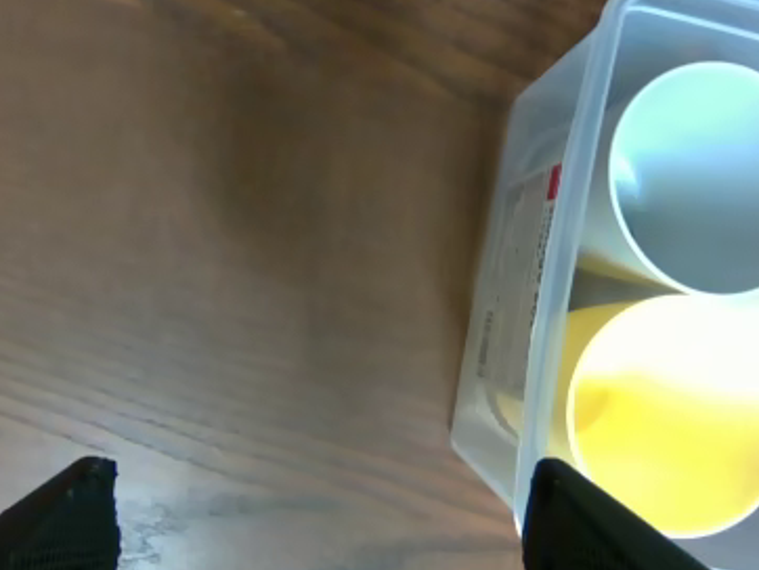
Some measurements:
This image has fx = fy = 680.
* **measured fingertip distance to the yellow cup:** 207 millimetres
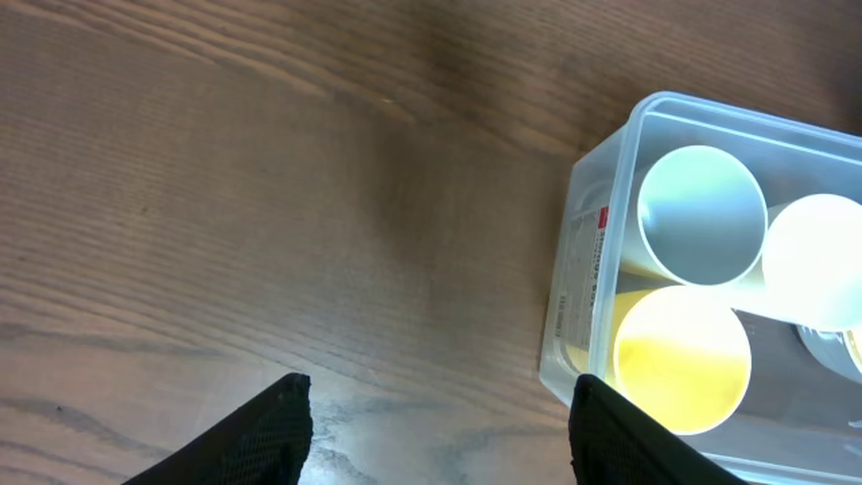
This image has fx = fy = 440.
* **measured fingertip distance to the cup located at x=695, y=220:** 231 millimetres
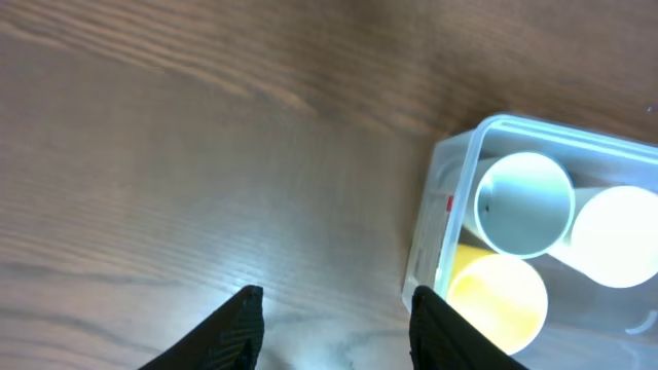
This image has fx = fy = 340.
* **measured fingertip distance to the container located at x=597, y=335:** 399 millimetres
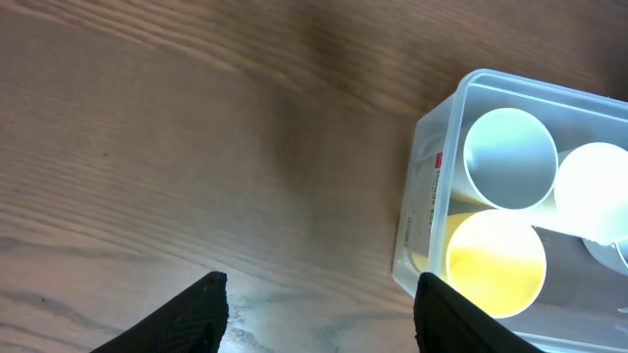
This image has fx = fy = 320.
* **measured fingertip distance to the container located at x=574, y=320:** 367 millimetres
